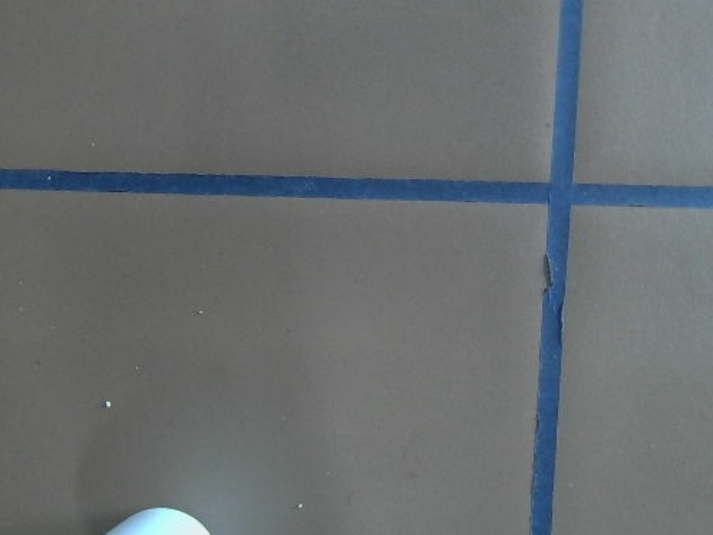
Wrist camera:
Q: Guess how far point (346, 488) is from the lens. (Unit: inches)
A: Around 12.7 in.
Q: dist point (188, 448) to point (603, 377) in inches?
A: Best guess: 8.0 in.
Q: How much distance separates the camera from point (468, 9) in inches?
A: It's 12.3 in away.
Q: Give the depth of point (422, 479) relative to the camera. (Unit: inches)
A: Depth: 12.7 in.
